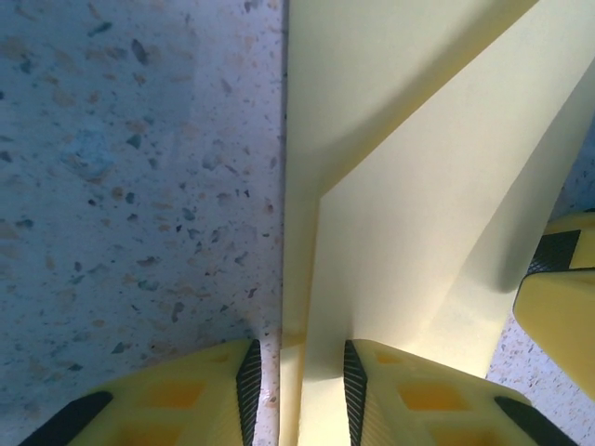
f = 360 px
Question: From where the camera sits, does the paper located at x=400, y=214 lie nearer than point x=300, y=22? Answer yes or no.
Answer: No.

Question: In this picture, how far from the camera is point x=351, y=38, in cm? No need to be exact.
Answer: Around 7 cm.

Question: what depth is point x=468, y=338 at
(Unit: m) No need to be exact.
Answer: Around 0.12 m.

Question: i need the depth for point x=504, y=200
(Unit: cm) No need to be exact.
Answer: Around 11 cm.

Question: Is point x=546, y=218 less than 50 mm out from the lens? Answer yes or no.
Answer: No.

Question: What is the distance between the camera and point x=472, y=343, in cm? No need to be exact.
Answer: Around 13 cm.

